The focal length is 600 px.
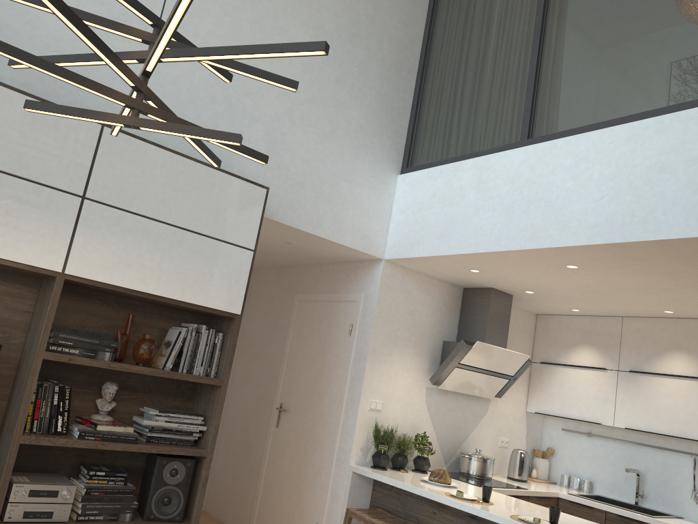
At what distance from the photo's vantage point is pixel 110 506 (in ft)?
10.1

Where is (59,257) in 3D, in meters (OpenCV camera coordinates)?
(-1.40, -0.02, 2.93)

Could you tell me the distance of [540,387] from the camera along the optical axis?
5720mm

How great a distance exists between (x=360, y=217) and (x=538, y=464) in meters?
3.02

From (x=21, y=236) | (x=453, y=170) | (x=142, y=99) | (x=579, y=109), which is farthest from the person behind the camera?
(x=453, y=170)

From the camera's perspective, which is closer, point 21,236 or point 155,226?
point 21,236

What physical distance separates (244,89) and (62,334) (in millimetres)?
1957

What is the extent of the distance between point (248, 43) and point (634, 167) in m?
2.53

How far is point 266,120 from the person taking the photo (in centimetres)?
410

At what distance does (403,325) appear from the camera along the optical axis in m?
4.81

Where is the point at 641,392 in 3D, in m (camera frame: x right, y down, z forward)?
(2.42, 1.08, 5.00)

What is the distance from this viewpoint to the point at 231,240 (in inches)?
138

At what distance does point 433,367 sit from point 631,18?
289 cm

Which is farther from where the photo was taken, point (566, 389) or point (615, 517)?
point (566, 389)

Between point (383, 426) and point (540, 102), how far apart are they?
2571 mm

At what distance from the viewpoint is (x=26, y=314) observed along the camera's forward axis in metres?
3.12

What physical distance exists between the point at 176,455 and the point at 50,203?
1521 millimetres

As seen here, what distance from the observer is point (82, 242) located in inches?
118

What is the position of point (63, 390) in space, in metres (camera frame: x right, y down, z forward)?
(-1.42, 0.64, 3.01)

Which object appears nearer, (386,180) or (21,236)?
(21,236)

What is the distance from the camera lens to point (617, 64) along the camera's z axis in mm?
3601

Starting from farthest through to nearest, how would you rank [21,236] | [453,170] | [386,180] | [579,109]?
[386,180] > [453,170] > [579,109] > [21,236]

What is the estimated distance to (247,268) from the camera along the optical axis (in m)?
3.57
